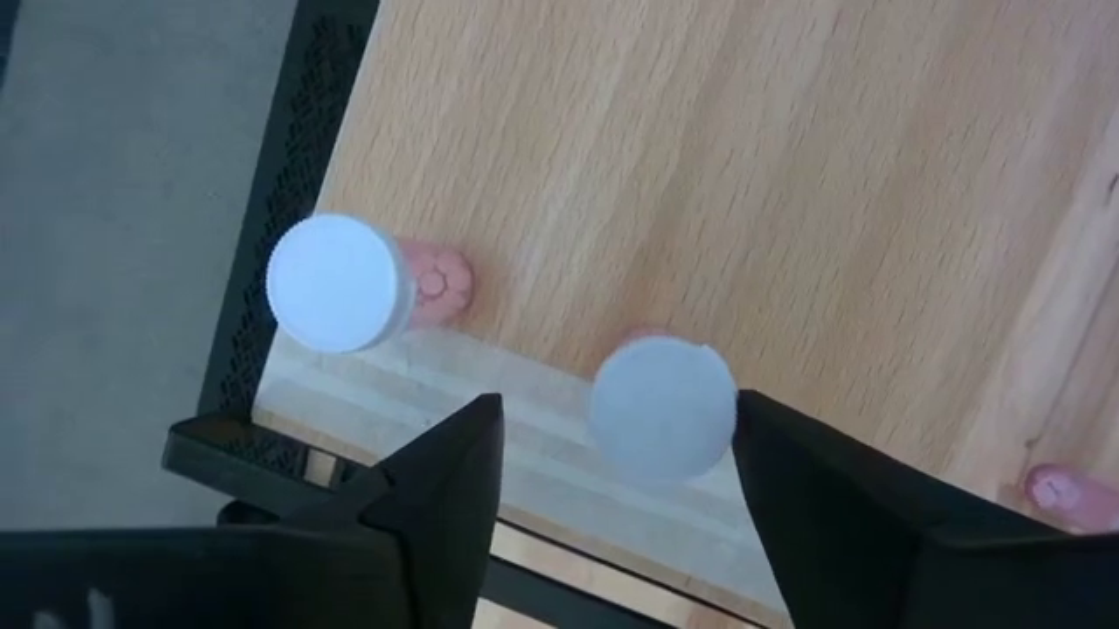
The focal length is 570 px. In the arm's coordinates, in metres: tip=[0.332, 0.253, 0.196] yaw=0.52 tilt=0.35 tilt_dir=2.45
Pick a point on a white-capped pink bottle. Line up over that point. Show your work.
White-capped pink bottle: pixel (663, 406)
Where the gripper would land: (617, 418)
Gap right in the picture ≈ 0.009 m
Gap up in the picture ≈ 0.003 m
Picture right, in the arm's axes = (cos(yaw), sin(yaw)) = (cos(0.52), sin(0.52)) = (0.868, 0.497)
Picture up, in the arm's axes = (-sin(yaw), cos(yaw)) = (-0.497, 0.868)
Move = gap right · picture right + gap up · picture up = 0.009 · (0.868, 0.497) + 0.003 · (-0.497, 0.868) = (0.006, 0.007) m
New position = tip + move = (0.332, 0.253) + (0.006, 0.007) = (0.338, 0.260) m
Length of the move = √(0.006² + 0.007²) = 0.009 m
Already lined up (within 0.02 m)? 0.009 < 0.02, so yes
